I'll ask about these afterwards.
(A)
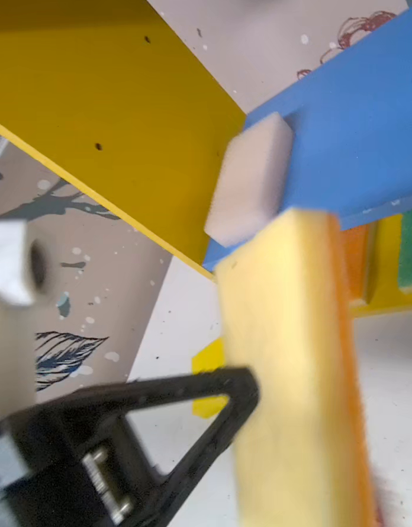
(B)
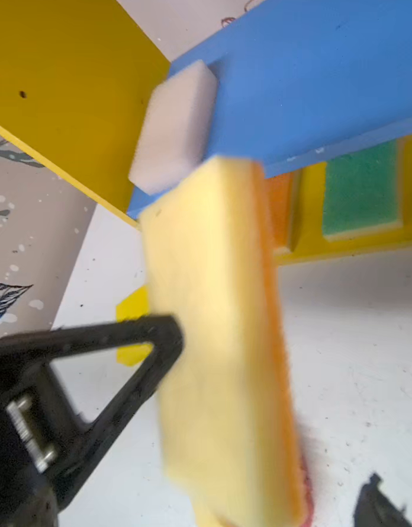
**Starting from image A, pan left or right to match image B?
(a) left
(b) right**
b

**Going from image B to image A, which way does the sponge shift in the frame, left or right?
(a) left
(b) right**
b

